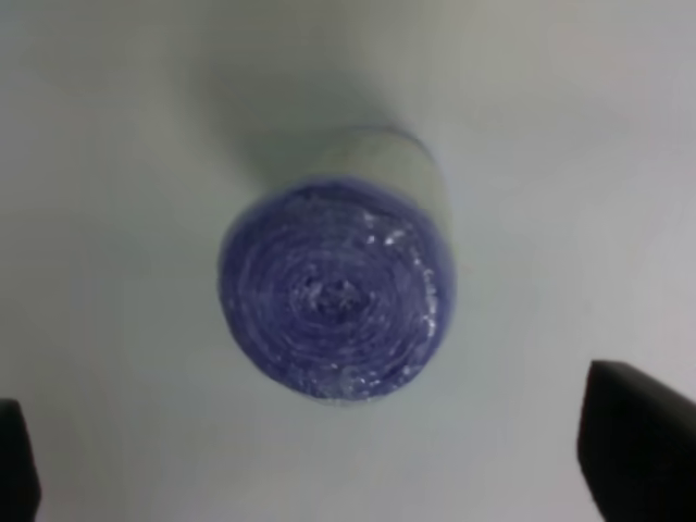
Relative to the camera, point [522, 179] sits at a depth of twenty-six centimetres.
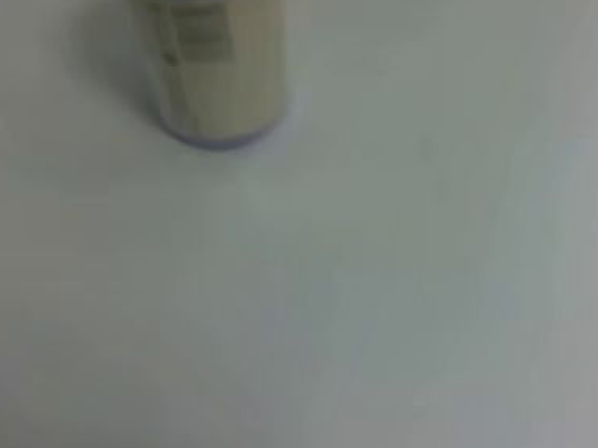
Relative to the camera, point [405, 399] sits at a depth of thirty-eight centimetres.
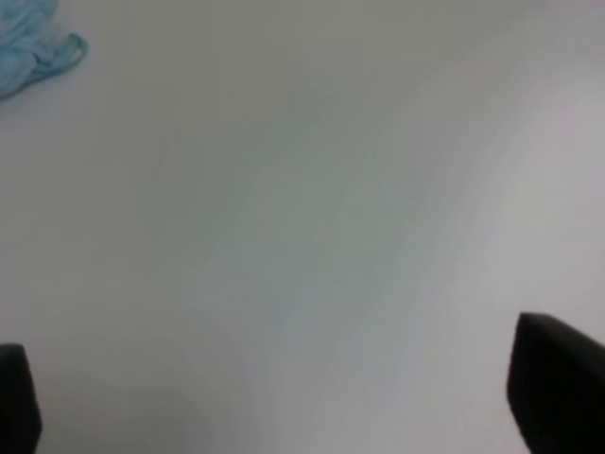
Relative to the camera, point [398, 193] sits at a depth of forty-four centimetres.
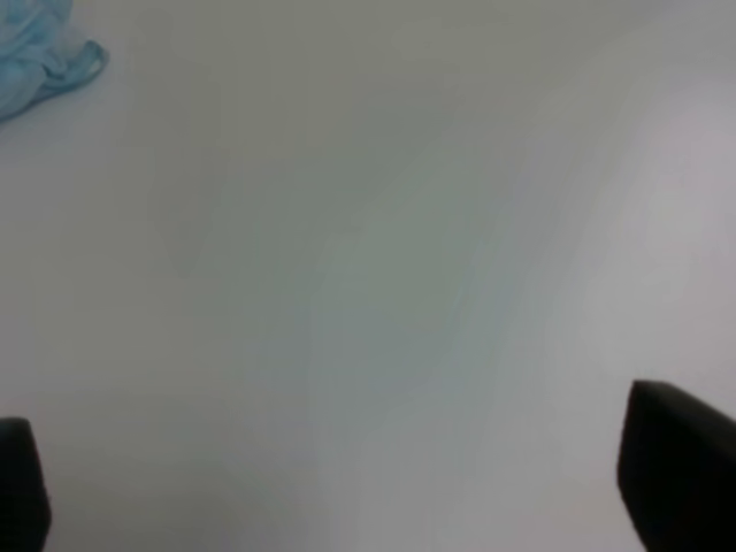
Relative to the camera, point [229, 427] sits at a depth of thirty-seven centimetres.
